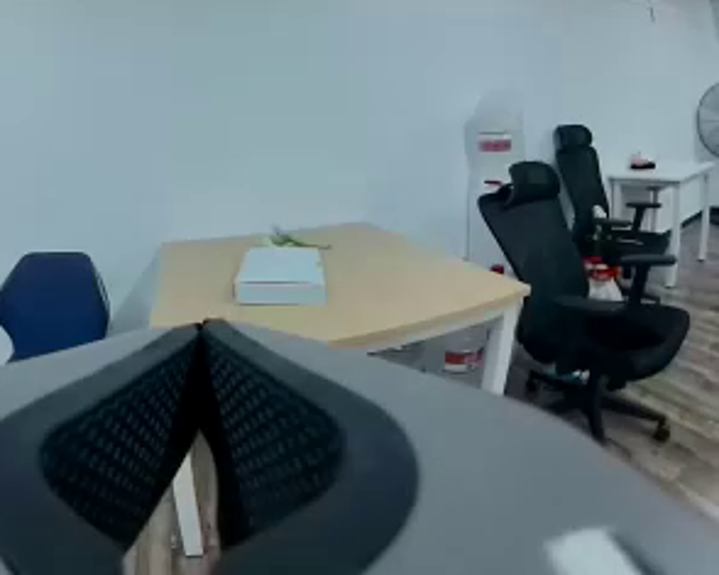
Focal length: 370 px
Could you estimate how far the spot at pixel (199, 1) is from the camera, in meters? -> 1.221 meters
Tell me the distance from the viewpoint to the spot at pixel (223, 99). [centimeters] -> 142.9 centimeters
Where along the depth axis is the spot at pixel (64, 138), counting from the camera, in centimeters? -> 116.7 centimeters
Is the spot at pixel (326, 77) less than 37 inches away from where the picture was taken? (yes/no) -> No
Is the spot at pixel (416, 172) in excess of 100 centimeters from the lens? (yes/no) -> Yes
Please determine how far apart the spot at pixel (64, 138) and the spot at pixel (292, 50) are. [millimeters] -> 1168 millimeters
